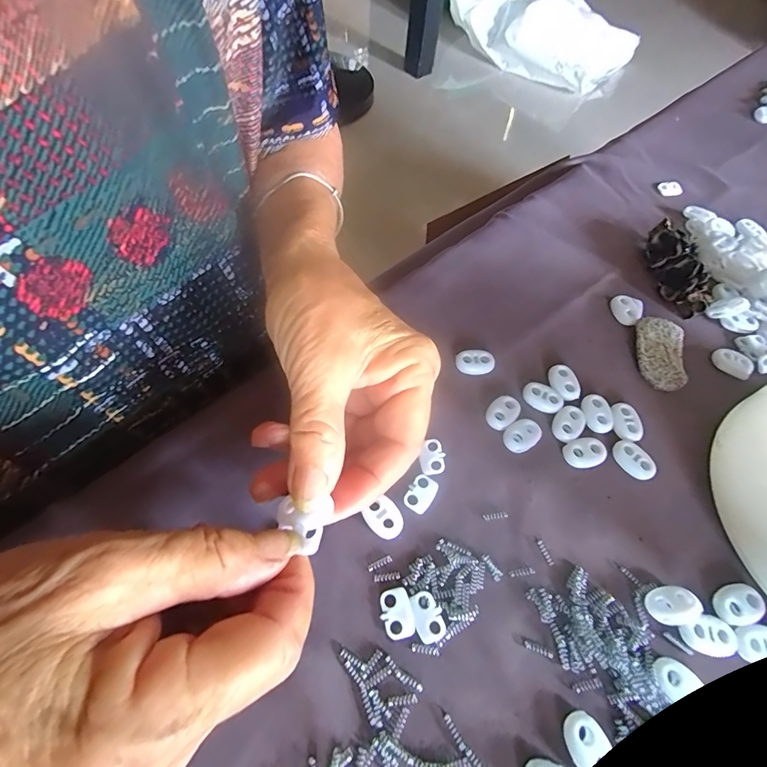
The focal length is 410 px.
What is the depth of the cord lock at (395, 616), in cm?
17.5
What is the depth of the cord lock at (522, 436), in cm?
22.0
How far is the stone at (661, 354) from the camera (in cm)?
25.0
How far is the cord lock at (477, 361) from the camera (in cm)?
24.2
